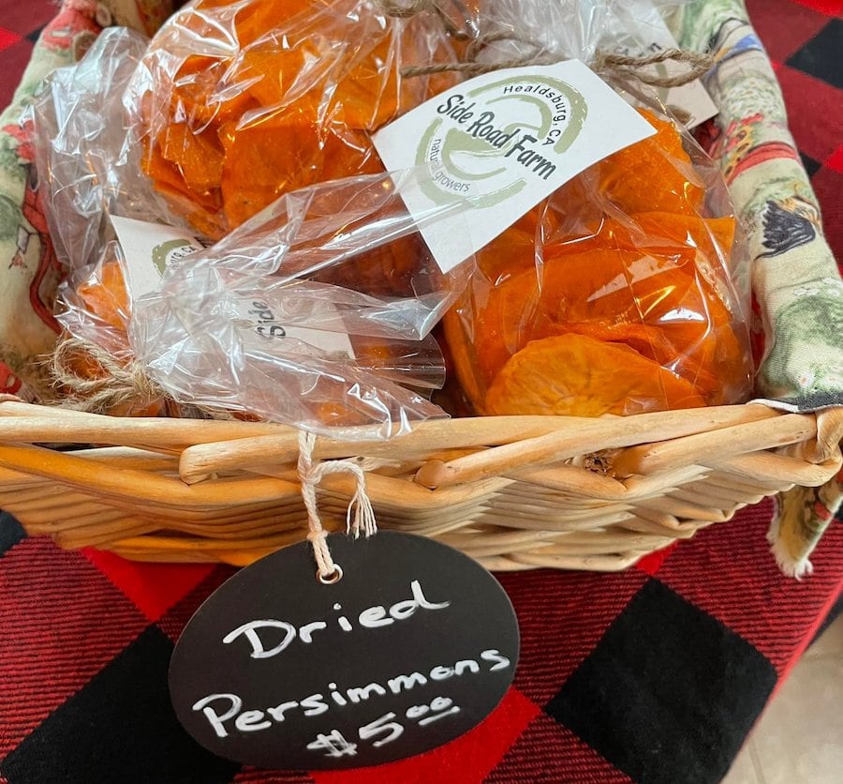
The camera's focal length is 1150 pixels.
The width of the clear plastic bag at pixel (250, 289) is 8.9 cm.
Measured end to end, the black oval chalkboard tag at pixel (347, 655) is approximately 9.8 cm.
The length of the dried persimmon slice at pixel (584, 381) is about 5.8 cm.
